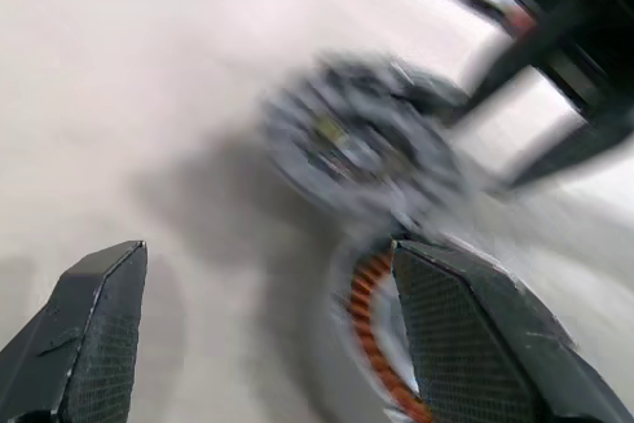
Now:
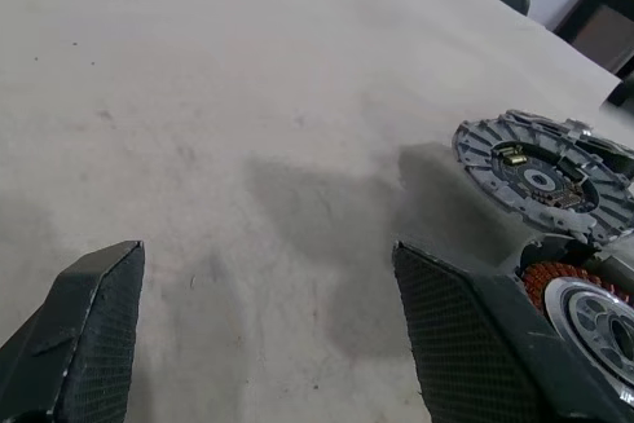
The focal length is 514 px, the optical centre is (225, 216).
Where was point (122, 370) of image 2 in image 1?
on the gripper
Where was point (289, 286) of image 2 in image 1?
hidden
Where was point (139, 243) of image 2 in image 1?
on the gripper
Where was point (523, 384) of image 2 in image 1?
on the gripper
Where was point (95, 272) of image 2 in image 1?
on the gripper
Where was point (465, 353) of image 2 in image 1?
on the gripper
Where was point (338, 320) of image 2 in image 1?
out of view
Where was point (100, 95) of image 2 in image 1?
out of view
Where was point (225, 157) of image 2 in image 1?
out of view
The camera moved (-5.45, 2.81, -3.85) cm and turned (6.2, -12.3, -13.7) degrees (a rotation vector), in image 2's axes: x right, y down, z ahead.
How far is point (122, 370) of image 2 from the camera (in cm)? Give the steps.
Same point in image 1: it moves with the camera, so can't triangulate
Depth by eye ≈ 8.5 cm
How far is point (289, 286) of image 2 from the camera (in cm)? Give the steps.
Same point in image 1: hidden, so can't triangulate
Depth by eye ≈ 17.2 cm
